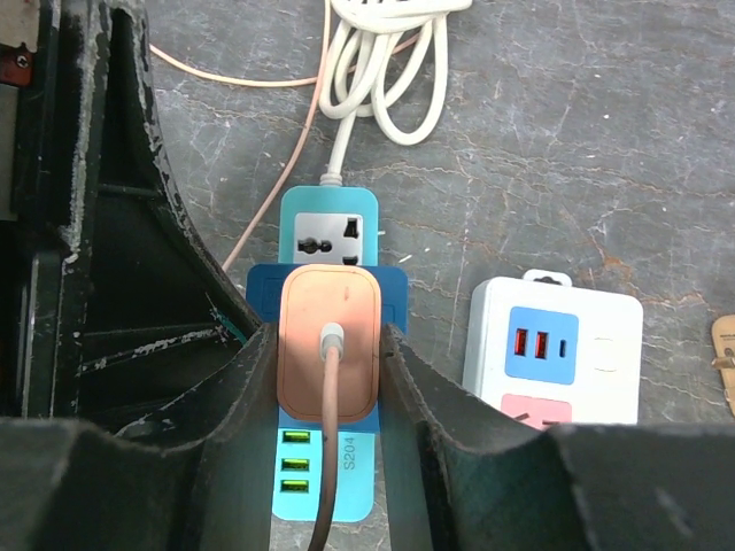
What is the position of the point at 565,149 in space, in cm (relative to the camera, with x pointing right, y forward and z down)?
(11.3, 29.3, -7.2)

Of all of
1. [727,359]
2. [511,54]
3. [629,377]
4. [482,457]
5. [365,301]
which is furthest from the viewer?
[511,54]

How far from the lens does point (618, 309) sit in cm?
24.8

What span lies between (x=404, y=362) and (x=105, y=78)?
0.271 feet

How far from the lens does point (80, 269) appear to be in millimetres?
94

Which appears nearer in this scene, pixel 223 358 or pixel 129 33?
pixel 129 33

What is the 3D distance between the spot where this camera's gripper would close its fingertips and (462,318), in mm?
138

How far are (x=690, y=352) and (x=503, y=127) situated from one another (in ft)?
0.526

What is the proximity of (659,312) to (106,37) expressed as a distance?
0.952 ft

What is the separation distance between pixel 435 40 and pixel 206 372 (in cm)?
23.4

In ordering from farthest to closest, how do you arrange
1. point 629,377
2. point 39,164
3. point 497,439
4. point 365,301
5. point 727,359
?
point 727,359, point 629,377, point 365,301, point 39,164, point 497,439

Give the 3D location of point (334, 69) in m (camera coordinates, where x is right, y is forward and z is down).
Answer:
(-0.019, 0.283, -0.118)

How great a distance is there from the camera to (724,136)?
0.302 meters

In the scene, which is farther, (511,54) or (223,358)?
(511,54)

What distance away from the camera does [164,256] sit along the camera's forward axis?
4.81 inches

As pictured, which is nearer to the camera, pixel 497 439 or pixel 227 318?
pixel 497 439

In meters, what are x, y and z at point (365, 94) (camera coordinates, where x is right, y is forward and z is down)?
(-0.001, 0.273, -0.099)

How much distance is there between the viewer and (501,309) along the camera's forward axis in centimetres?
24.4

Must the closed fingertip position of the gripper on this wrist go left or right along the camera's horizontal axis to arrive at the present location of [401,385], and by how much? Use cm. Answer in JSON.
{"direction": "right", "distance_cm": 1.8}

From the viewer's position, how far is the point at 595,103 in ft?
0.982

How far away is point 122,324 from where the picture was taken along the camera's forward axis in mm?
118

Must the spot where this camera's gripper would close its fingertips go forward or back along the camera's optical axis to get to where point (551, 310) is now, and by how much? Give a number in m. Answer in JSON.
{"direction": "forward", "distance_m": 0.097}

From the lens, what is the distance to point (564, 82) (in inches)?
11.83

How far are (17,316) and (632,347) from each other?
249mm

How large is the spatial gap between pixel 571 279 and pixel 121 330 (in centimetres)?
23.5

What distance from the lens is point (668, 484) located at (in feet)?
0.110

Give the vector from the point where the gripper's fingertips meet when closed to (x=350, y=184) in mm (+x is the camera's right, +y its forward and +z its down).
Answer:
(2, 129, -68)
